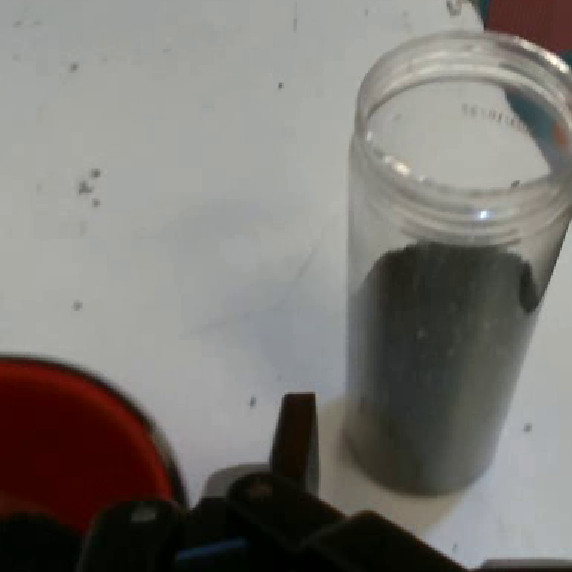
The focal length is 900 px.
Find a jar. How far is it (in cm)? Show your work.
Pixel: (456, 280)
Edges: (347, 239), (549, 285)
Size in pixels = √((549 − 347)² + (285 − 239)²) = 207 px
Physical size ≈ 6.0 cm
Depth = focal length × physical size / size in pixels = 900 × 6.0 / 207 = 26.1 cm
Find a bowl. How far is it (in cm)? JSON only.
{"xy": [5, 458], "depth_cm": 34.4}
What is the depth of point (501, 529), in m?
0.345
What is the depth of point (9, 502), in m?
0.352
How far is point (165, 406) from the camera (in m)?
0.381
